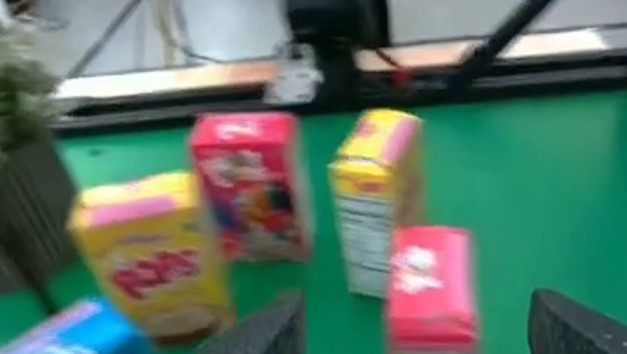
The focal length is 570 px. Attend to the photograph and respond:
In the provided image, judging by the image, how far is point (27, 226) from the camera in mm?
478

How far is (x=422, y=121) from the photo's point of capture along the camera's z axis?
2.084 ft

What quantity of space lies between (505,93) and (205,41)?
2.915 m

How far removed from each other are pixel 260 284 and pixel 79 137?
366 mm

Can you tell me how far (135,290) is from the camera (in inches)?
15.26

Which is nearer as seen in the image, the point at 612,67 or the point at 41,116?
the point at 41,116

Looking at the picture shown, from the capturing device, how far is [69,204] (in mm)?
514

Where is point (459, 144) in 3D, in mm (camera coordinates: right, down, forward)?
(155, -34, 590)

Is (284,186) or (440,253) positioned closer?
(440,253)

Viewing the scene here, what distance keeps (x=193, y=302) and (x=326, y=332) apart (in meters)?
0.097

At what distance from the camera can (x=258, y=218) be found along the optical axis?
0.454m

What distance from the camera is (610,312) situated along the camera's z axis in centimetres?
38.5

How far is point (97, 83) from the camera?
81.9 cm

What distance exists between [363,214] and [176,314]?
0.151m

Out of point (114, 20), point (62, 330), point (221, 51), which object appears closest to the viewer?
point (62, 330)

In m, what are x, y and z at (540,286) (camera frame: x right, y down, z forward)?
(0.174, 0.084, 0.415)

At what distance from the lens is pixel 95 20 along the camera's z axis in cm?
377.0

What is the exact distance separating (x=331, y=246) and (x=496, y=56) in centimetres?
31.6

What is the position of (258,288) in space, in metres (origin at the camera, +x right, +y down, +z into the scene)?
(-0.043, 0.090, 0.458)

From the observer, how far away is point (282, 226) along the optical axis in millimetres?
458

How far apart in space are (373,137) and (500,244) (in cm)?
15.9

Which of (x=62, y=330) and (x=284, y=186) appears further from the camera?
(x=284, y=186)

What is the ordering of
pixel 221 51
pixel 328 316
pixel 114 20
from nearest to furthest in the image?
pixel 328 316 → pixel 221 51 → pixel 114 20
